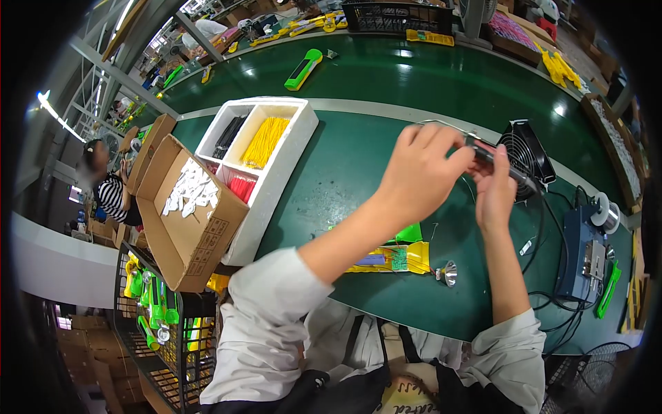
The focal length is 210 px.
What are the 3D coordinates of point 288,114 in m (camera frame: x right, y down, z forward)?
(-0.111, -0.258, 0.449)

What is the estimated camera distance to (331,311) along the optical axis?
1.684 feet

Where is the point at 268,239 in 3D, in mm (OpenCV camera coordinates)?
(-143, 34, 433)

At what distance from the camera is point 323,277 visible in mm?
238

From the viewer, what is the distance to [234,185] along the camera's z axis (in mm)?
393

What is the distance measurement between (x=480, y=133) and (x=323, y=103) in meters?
0.36

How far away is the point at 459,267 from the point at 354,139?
326 mm

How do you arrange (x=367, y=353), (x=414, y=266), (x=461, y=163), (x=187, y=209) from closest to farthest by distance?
(x=461, y=163) → (x=414, y=266) → (x=367, y=353) → (x=187, y=209)

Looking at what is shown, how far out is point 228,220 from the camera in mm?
335

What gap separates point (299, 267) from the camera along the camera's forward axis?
0.23m

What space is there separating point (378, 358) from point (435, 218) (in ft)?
0.97

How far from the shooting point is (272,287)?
0.750ft

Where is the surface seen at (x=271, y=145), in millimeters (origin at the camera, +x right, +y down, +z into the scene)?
(-143, -176, 438)

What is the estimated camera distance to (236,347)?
0.639ft

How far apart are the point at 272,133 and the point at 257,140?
0.145ft

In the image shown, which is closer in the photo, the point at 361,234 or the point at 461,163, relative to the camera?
the point at 461,163

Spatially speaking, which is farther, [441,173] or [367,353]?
[367,353]

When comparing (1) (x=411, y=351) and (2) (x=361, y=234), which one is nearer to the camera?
(2) (x=361, y=234)

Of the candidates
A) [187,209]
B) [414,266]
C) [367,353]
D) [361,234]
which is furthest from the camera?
[187,209]

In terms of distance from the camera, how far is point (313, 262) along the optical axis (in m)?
0.23

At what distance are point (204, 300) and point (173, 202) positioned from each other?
0.27 metres

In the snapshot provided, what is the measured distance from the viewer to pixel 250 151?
0.46 metres

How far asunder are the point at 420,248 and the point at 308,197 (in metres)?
0.24
